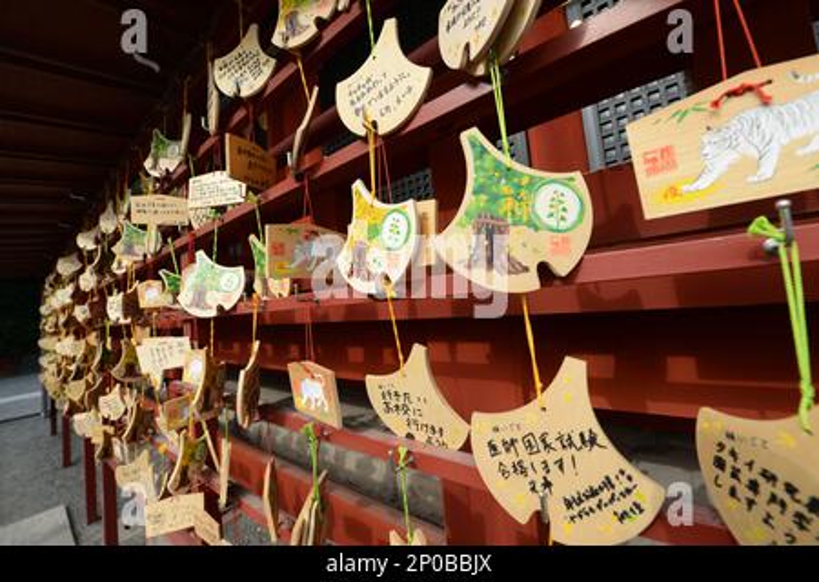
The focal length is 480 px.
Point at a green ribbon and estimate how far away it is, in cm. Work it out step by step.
Location: (794, 310)
Edge pixels: (765, 217), (810, 431)
Size in pixels = sqrt((810 - 765)^2 + (431 - 217)^2) = 219 px
True size ≈ 10.2 cm
Distance from the camera = focal length * true size / size in pixels = 480 * 10.2 / 219 = 22.4 cm
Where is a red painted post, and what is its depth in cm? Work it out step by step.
Location: (110, 506)
Edge pixels: (108, 461), (110, 544)
Size in pixels = sqrt((110 - 108)^2 + (544 - 461)^2) = 83 px
True size ≈ 25.6 cm
Distance from the camera = focal length * true size / size in pixels = 480 * 25.6 / 83 = 148.0 cm
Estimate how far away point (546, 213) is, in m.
0.292
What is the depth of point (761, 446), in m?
0.222
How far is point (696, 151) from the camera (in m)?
0.237
